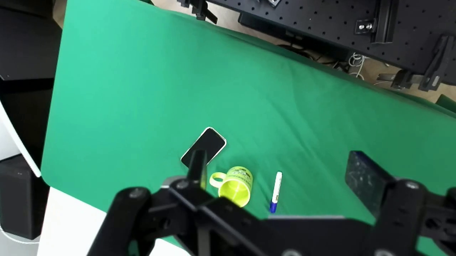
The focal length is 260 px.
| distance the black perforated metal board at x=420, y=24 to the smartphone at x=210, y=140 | 0.55 m |
